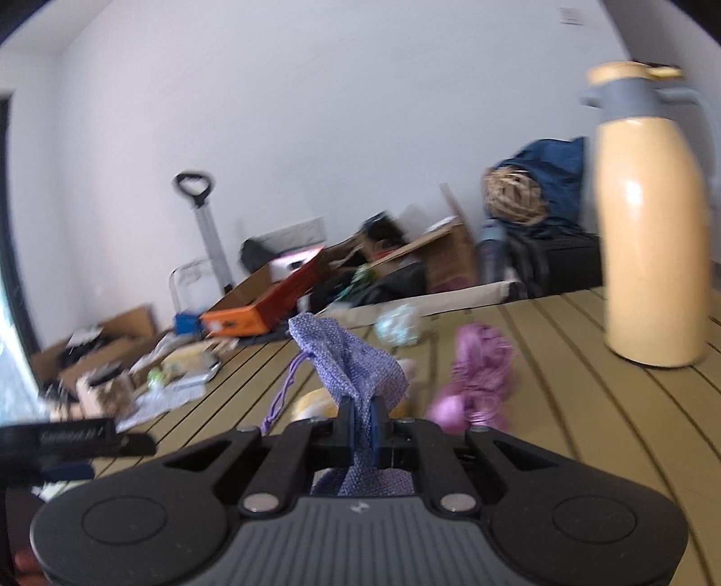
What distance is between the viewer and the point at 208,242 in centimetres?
99.5

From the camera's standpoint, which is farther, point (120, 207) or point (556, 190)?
point (120, 207)

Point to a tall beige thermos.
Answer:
(650, 216)

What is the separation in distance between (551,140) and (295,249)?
0.96 metres

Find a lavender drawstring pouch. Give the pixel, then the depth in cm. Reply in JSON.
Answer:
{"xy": [347, 356], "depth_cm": 13.9}

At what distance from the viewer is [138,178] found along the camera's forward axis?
1210 millimetres

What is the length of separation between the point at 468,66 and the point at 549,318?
0.97 m

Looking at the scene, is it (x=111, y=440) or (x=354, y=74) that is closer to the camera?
(x=111, y=440)

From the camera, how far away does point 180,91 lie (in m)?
1.04

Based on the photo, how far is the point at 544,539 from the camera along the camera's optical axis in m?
0.04

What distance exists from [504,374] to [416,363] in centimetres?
15.3

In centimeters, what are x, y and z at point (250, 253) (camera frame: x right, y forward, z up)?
(-40.9, 115.6, 26.0)

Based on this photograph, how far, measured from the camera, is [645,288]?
0.24m

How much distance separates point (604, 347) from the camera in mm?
323

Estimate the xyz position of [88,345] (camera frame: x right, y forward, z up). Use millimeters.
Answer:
(-1423, 1306, -104)

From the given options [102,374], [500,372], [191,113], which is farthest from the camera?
[191,113]

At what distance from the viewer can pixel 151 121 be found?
3.618 ft

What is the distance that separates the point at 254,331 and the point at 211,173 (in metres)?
0.83

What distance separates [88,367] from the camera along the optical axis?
112.5 cm
